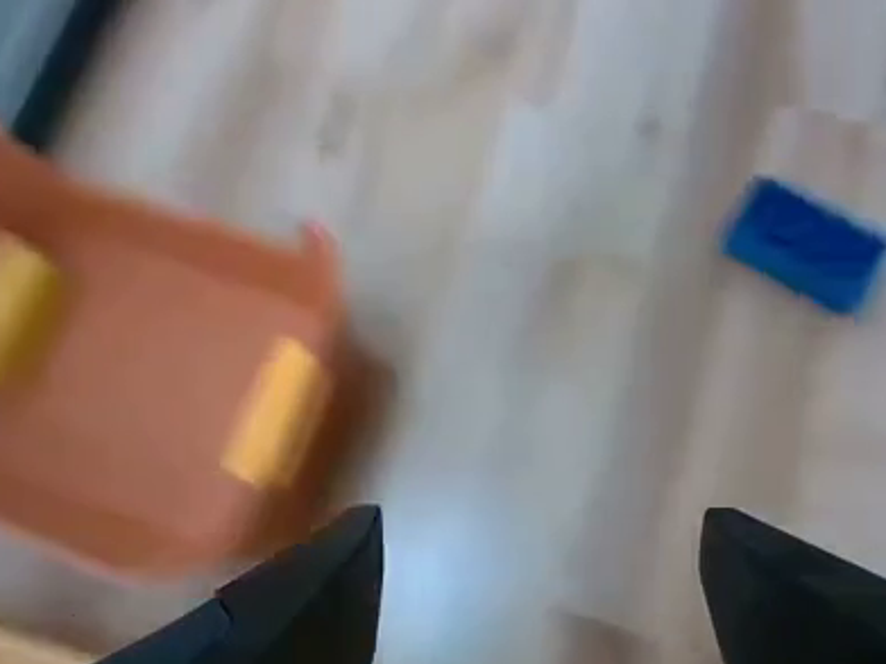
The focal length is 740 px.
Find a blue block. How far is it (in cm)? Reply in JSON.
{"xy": [794, 239], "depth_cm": 31.7}
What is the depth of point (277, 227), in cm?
36.4
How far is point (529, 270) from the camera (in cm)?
34.5
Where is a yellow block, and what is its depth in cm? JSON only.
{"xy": [275, 431], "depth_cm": 29.9}
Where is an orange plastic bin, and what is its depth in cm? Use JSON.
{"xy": [78, 449], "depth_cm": 33.6}
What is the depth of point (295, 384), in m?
0.305
